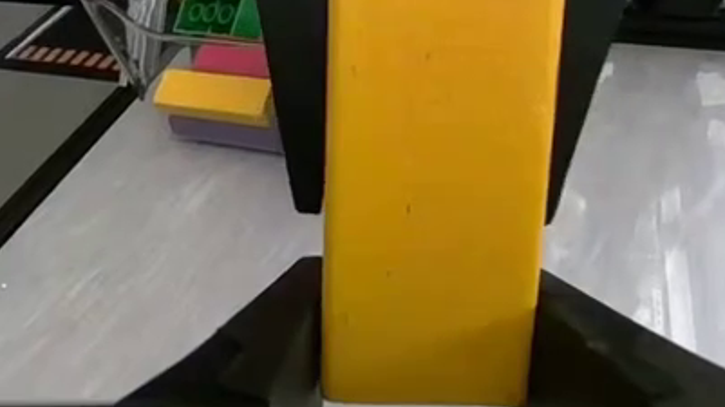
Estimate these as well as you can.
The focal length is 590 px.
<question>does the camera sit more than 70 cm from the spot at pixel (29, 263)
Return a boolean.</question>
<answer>False</answer>
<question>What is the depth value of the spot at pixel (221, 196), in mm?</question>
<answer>339 mm.</answer>
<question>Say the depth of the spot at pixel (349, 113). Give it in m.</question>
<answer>0.076 m.</answer>
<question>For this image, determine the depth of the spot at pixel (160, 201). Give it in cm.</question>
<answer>33.9 cm.</answer>
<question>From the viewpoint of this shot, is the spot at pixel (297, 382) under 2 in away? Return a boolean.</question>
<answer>False</answer>
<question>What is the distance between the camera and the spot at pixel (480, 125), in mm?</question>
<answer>76 mm.</answer>
